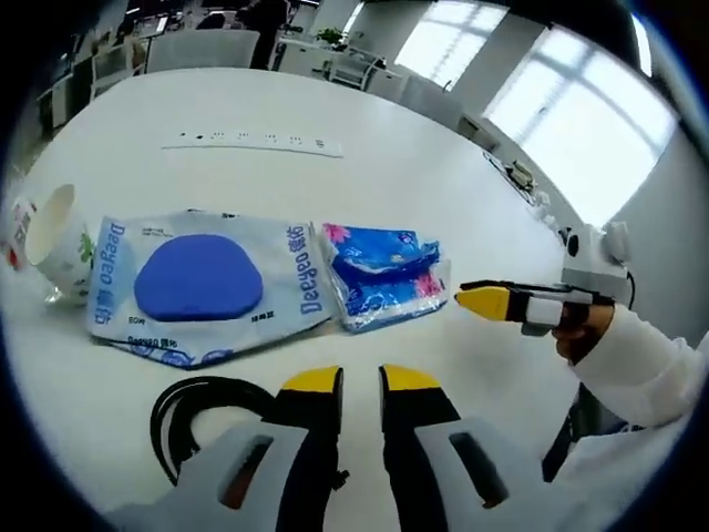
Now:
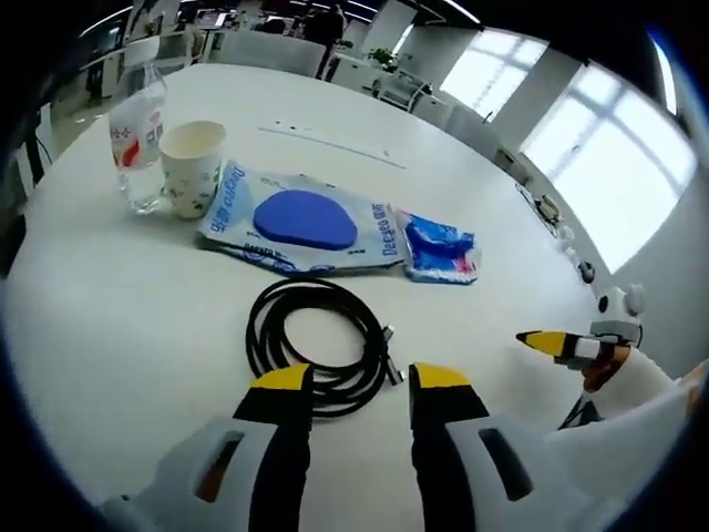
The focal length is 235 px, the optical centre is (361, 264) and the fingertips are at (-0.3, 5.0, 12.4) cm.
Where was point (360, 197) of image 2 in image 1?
[270, 222]
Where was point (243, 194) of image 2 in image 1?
[124, 260]
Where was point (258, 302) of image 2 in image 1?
[153, 421]
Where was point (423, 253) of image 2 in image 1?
[367, 287]
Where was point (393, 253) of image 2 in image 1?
[316, 308]
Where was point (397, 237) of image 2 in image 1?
[320, 281]
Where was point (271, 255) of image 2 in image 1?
[158, 346]
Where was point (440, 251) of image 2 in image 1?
[392, 276]
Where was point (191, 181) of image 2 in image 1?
[58, 276]
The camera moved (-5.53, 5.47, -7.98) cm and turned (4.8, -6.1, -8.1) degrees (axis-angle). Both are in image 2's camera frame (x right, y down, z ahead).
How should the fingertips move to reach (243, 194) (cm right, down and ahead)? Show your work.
Same point in image 1: (124, 260)
Lens distortion: too large to triangulate
Depth ≈ 21.6 cm
Right of the camera ≈ -12.4 cm
Down from the camera ≈ -7.3 cm
From the fingertips = (right, down, depth) - fingertips = (-12.4, -7.3, 21.6) - (-0.3, 5.0, 12.4) = (-12.1, -12.3, 9.2) cm
Between the fingers? no
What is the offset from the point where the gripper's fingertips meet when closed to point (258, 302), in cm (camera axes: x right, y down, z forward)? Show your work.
Same point in image 1: (153, 421)
Lens distortion: too large to triangulate
Depth ≈ 16.2 cm
Right of the camera ≈ -7.7 cm
Down from the camera ≈ 2.8 cm
From the fingertips = (right, down, depth) - fingertips = (-7.7, 2.8, 16.2) - (-0.3, 5.0, 12.4) = (-7.4, -2.2, 3.8) cm
Between the fingers? no
